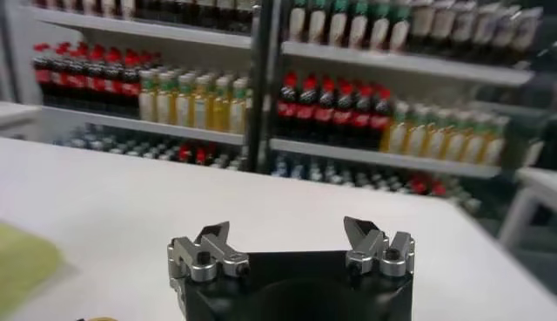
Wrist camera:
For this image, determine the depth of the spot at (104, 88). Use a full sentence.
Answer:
The image puts the spot at (104, 88) at a depth of 112.5 cm.
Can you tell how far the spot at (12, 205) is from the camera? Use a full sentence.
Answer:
The spot at (12, 205) lies at roughly 42.7 cm from the camera.
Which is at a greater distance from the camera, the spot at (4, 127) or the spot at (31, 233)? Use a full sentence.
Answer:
Comparing the spot at (4, 127) with the spot at (31, 233), the object at greater depth is the spot at (4, 127).
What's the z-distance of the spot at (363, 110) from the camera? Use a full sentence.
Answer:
Along the camera's viewing axis, the spot at (363, 110) is 108.2 cm out.
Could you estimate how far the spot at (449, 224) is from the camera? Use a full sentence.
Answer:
The distance from the camera to the spot at (449, 224) is 53.9 cm.
